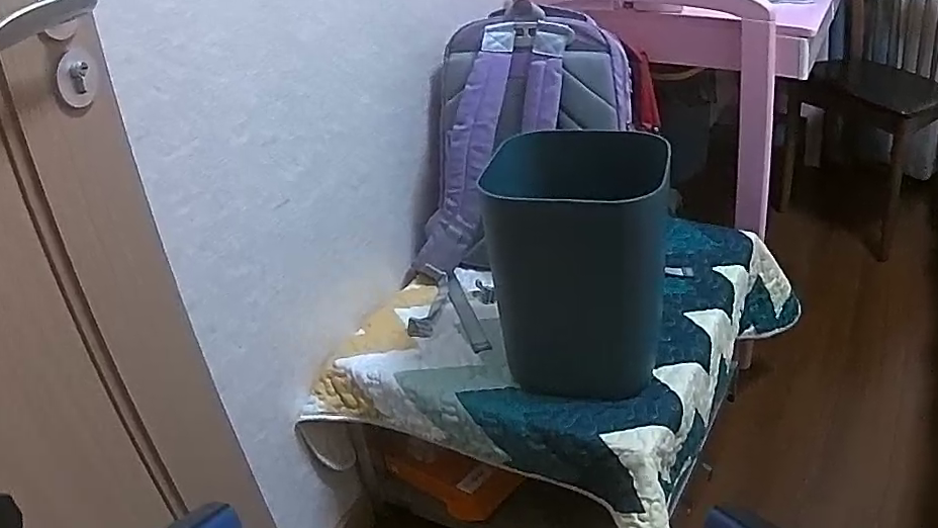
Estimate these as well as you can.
Prompt: Between the backpack seen at column 523, row 68 and the dark bin seen at column 573, row 204, which is at greater depth?
A: the dark bin
B: the backpack
Response: B: the backpack

Prompt: Measure the width of the dark bin seen at column 573, row 204 from the image.
A: 123 millimeters
B: 198 millimeters
C: 76 millimeters
D: 47 millimeters
Response: B: 198 millimeters

Prompt: The dark bin seen at column 573, row 204: how long?
A: 347 millimeters
B: 111 millimeters
C: 197 millimeters
Response: A: 347 millimeters

